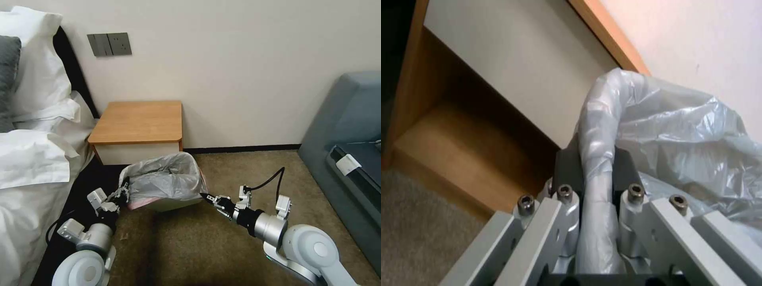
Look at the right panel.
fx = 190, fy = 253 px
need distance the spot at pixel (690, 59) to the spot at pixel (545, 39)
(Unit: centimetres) 52.2 cm
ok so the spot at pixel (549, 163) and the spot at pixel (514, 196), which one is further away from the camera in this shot the spot at pixel (549, 163)
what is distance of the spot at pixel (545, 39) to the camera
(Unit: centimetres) 26.8 cm
